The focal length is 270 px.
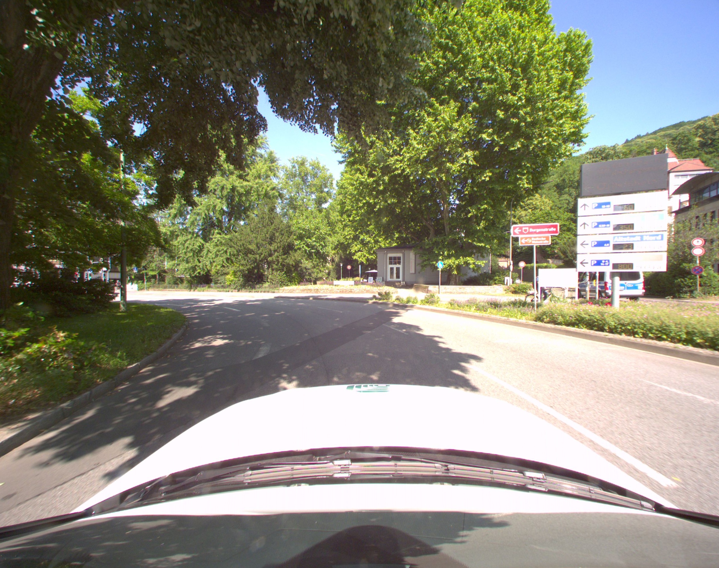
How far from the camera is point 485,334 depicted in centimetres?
744

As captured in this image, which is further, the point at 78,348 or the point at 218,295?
the point at 218,295

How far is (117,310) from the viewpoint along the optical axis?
13250 millimetres

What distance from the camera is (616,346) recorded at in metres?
5.95

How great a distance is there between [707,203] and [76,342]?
58172mm

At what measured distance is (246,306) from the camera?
16977mm

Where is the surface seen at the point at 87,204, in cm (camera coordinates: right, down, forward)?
(-542, -150, 526)

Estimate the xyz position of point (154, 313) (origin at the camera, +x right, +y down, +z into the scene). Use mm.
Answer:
(-9626, 1424, 12352)

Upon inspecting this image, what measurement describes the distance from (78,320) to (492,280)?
31.4 m

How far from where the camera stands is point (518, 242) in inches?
391

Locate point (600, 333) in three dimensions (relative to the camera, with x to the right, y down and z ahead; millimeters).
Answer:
(5855, 1247, 6664)

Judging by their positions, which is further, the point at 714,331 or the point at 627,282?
the point at 627,282

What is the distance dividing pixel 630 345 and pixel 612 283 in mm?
14968

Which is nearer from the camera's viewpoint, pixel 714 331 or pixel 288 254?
pixel 714 331

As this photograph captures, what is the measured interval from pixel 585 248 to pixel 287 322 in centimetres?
1052

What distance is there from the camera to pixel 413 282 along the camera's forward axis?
1468 inches

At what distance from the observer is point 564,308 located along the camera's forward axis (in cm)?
824

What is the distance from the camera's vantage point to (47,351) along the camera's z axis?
3430 millimetres

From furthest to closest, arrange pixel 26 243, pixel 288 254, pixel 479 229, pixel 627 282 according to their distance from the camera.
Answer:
pixel 288 254
pixel 479 229
pixel 627 282
pixel 26 243

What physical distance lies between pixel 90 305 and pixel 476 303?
723 inches

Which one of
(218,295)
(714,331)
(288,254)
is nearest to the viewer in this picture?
(714,331)

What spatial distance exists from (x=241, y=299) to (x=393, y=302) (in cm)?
1332

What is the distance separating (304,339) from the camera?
730cm
